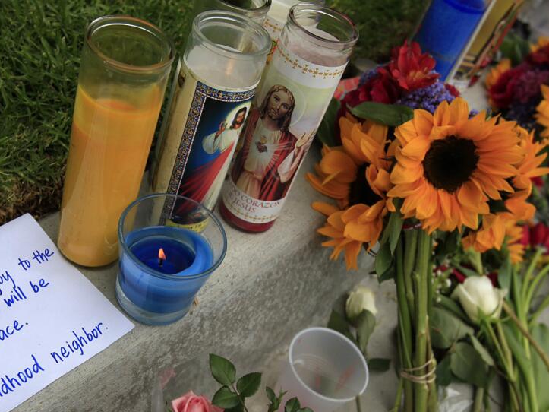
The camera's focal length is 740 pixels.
**what's the real distance the memorial flower arrangement at (422, 210) to the tall glass candle at (111, 133)
Tell me briefly.**
Roughly 26.8 centimeters in a straight line.

**The tall glass candle at (111, 133) and the memorial flower arrangement at (422, 210): how much farther off is the second one? Tell me briefly.**
Looks like 10.4 centimeters.

**Has the white prayer candle at (209, 108) got more than 40 centimeters of space between it and the camera? Yes or no?**
Yes

**In this photo, does the surface at (477, 166) lie less than 100 centimeters from the point the shot was taken from? Yes or no?**
Yes

